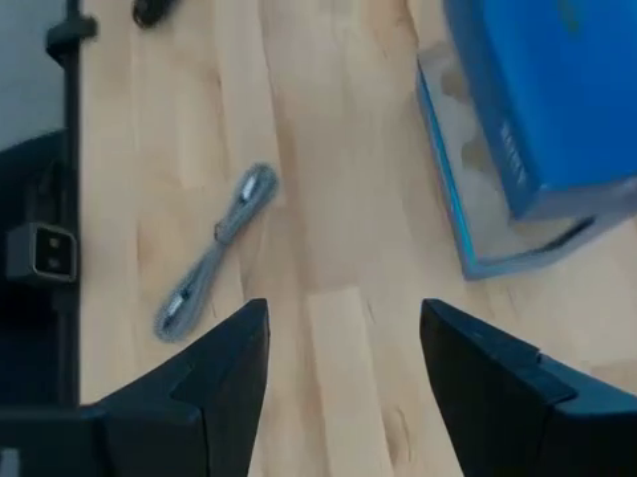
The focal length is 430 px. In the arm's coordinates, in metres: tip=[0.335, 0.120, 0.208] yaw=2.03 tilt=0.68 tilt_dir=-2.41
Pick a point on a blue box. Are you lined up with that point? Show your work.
Blue box: at (609, 126)
Going straight down, the gripper lands at: (386, 351)
Offset right in the picture ≈ 0.081 m
Offset up in the picture ≈ 0.063 m
Picture right, in the arm's axes = (cos(yaw), sin(yaw)) = (cos(2.03), sin(2.03)) = (-0.443, 0.896)
Picture up, in the arm's axes = (-sin(yaw), cos(yaw)) = (-0.896, -0.443)
Move = offset right × picture right + offset up × picture up = 0.081 × (-0.443, 0.896) + 0.063 × (-0.896, -0.443) = (-0.092, 0.045) m
Target = tip + move = (0.335, 0.120) + (-0.092, 0.045) = (0.243, 0.165) m
Distance to move = √((-0.092)² + 0.045²) = 0.102 m
Lined up (within 0.02 m)? 0.102 ≥ 0.02, so no
